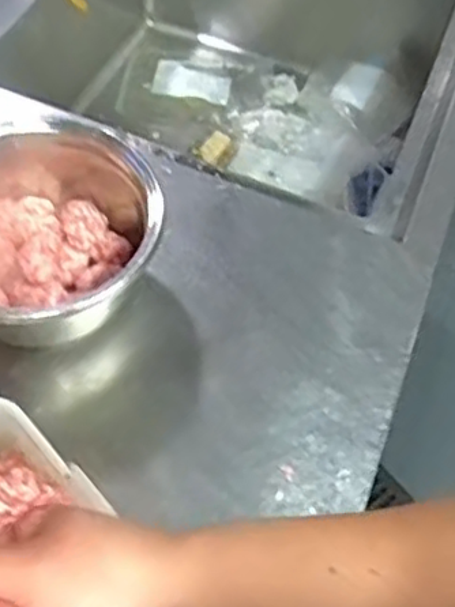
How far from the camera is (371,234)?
83.4 cm

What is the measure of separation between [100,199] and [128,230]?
0.04 meters

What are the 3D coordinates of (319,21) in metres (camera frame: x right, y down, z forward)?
(0.152, -0.468, 1.328)

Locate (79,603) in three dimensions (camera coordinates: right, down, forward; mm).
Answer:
(-68, 138, 377)

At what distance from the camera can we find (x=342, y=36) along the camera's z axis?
1329 mm

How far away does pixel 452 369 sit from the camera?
1.84m

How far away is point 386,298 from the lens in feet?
2.53

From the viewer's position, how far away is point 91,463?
0.67m

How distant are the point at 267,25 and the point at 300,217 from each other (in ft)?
2.21

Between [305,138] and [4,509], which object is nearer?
[4,509]

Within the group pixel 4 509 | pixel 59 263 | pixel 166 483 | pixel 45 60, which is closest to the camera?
pixel 4 509

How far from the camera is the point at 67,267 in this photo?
2.389 feet

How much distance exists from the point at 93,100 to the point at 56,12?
14.6 cm

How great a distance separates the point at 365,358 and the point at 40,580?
1.388 ft

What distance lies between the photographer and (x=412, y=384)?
1.90m

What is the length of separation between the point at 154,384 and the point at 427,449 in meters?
1.32

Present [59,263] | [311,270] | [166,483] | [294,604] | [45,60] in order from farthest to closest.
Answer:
[45,60] → [311,270] → [59,263] → [166,483] → [294,604]

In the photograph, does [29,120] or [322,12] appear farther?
[322,12]

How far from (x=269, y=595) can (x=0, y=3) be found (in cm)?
90.9

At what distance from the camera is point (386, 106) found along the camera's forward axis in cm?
126.7

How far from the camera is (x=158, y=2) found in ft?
4.49

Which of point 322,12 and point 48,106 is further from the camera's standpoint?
point 322,12

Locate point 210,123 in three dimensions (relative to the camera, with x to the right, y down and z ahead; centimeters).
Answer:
(-2.7, -28.9, 128.6)
